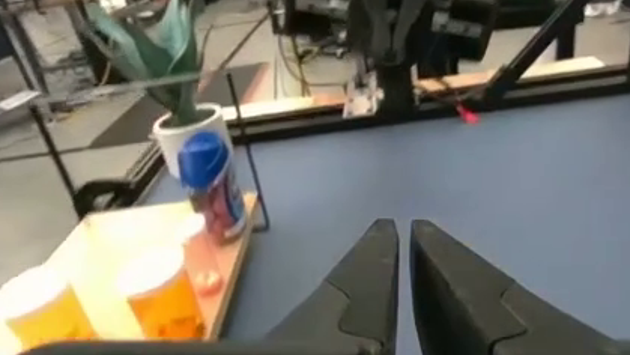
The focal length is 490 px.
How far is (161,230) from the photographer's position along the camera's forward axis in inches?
20.03

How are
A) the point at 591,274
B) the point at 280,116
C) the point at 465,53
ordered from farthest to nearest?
the point at 280,116 → the point at 465,53 → the point at 591,274

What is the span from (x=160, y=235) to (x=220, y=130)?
22.2 centimetres

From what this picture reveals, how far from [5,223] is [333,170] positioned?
251.6cm

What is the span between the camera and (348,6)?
42.2 cm

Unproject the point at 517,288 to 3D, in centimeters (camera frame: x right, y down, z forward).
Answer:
(2.9, 1.6, 6.9)

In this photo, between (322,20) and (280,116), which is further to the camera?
(280,116)

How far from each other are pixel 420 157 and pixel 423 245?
21.51 inches

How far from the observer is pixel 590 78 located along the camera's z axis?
2.289 feet

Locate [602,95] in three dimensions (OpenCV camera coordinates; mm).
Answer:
(420, -119, 670)

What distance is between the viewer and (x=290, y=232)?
0.534 m

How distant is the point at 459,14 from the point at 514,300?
0.402 meters

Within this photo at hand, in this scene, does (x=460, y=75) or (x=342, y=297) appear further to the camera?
(x=460, y=75)

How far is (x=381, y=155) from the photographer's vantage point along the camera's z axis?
2.121ft

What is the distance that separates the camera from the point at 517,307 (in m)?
0.065

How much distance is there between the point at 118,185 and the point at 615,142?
25.09 inches

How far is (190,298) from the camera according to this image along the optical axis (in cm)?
35.5

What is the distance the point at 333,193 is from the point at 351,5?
24.1 cm

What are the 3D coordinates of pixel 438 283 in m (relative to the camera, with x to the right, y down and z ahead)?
(0.020, 0.017, 0.077)

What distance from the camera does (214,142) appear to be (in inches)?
17.57

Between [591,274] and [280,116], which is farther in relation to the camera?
[280,116]

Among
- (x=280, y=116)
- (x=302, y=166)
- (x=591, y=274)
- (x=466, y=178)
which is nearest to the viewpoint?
(x=591, y=274)

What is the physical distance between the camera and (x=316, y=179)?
62.4cm
